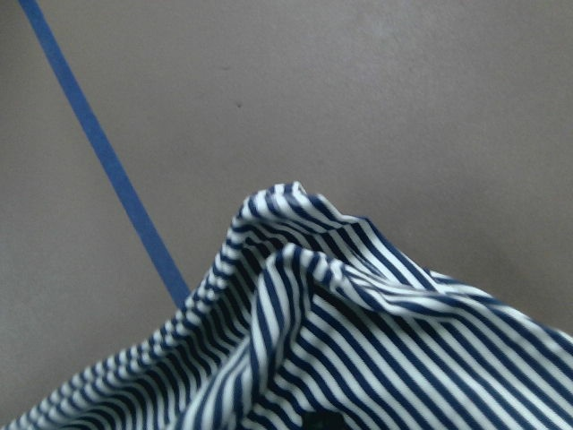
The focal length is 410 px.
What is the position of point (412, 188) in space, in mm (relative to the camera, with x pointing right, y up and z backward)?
(52, 10, -173)

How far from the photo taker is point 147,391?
0.608 feet

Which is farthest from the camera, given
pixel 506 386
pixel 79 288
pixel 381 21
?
pixel 79 288

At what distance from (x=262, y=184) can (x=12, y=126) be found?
0.159 m

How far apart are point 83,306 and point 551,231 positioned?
0.214 m

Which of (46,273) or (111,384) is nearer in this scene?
(111,384)

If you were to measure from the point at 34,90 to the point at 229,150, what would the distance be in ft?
0.425

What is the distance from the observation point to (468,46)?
0.573 feet

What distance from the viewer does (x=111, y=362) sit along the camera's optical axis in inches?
7.46

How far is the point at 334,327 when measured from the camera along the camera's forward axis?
16.4cm

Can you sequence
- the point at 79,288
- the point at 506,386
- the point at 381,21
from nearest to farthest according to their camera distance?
the point at 506,386
the point at 381,21
the point at 79,288

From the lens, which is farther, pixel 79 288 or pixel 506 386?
pixel 79 288

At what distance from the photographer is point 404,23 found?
18.3cm

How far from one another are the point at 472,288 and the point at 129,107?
18.5cm

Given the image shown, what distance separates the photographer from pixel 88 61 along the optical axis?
230 mm

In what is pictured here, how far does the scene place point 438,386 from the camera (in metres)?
0.151

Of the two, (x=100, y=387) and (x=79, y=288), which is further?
(x=79, y=288)

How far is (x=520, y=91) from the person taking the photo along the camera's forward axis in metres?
0.167

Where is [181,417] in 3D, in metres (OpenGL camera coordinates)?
(-0.041, -0.079, -0.161)

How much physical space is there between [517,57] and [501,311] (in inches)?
4.03

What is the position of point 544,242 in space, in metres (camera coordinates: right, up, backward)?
(0.098, -0.011, -0.158)

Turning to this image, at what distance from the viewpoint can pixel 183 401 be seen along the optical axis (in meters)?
0.180

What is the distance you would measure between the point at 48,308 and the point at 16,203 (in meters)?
0.063
